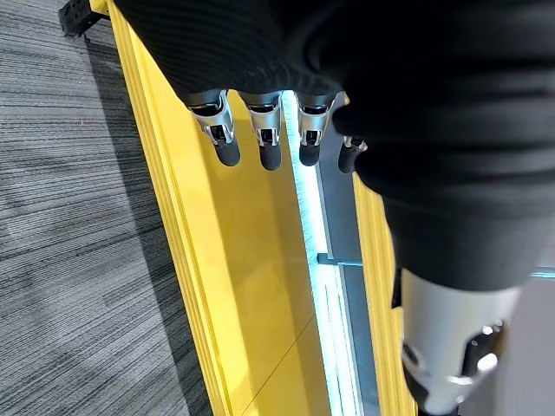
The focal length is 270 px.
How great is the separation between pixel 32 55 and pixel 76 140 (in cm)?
14.9

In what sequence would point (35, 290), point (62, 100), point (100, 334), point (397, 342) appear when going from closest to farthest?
point (397, 342) < point (35, 290) < point (62, 100) < point (100, 334)

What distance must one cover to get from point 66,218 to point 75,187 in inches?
2.41

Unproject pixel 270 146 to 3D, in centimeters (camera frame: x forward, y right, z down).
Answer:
(17.6, -0.9, -5.0)

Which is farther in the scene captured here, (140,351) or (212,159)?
(140,351)

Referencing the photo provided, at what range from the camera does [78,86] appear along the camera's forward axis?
518mm

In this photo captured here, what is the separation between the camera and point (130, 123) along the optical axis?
0.600 metres

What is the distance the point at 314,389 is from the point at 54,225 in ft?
2.669

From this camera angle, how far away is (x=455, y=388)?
6.7cm

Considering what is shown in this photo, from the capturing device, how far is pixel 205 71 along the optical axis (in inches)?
3.29

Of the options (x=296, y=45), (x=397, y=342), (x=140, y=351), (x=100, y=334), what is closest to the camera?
(x=296, y=45)

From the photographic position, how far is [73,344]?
0.498 metres

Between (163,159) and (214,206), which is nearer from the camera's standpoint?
(163,159)

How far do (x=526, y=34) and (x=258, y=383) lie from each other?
72.6 cm

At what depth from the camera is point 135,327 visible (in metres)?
0.590

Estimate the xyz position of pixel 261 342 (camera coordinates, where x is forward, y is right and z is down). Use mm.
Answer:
(651, -53, 287)

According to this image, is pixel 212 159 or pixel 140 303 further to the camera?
pixel 140 303

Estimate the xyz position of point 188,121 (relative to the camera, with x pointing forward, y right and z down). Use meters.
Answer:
(0.505, -0.177, -0.190)

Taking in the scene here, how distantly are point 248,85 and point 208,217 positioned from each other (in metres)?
0.465

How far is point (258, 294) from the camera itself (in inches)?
25.63

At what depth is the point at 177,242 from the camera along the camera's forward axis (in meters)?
0.495

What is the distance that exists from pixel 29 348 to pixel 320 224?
3.340ft

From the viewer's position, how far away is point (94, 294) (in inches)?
20.88
